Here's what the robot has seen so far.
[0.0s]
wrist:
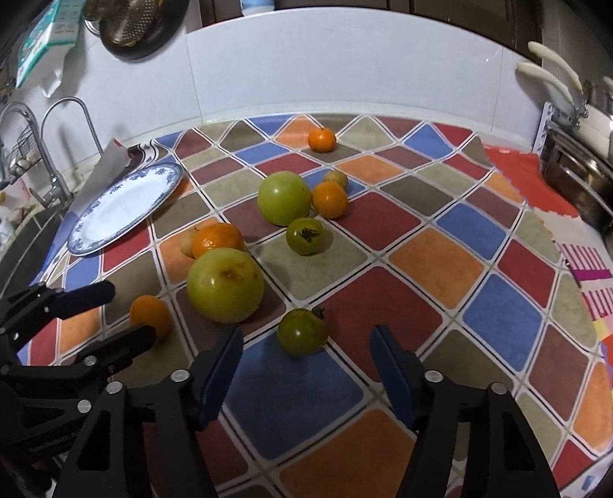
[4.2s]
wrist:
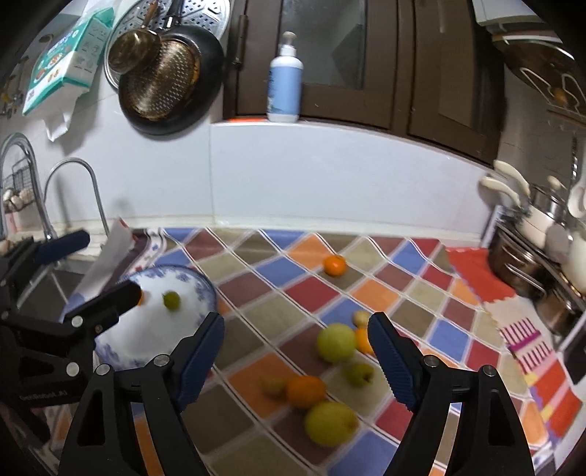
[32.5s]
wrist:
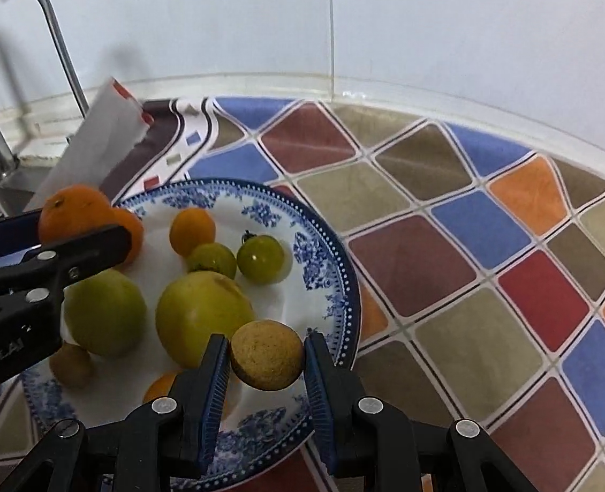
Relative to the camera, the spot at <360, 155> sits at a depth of 289 mm.
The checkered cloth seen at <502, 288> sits 196 mm from the camera.
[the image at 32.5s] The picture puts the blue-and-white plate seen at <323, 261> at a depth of 197 mm.
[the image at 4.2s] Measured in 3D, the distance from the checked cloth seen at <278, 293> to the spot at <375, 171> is 297 mm.
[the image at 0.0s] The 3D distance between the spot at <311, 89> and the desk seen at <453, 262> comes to 366 mm.
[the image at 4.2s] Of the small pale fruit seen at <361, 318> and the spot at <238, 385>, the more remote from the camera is the small pale fruit seen at <361, 318>.
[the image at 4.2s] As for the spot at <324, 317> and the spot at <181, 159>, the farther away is the spot at <181, 159>.
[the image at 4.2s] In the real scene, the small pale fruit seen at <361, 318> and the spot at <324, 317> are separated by 55 mm, point to point.
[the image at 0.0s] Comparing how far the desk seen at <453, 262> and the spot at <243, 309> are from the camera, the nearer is the spot at <243, 309>.
